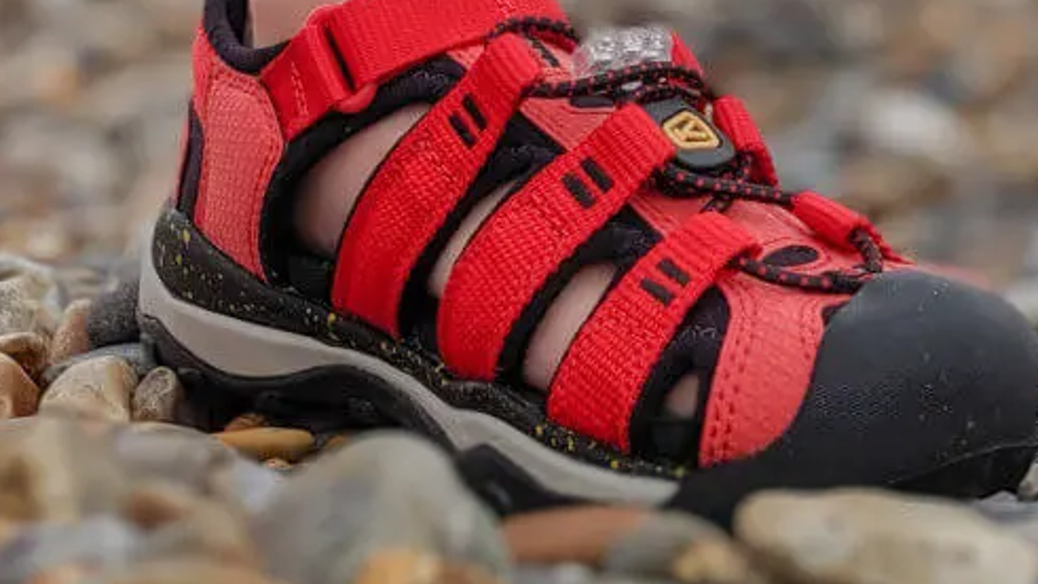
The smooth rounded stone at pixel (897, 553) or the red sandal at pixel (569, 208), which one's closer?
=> The smooth rounded stone.
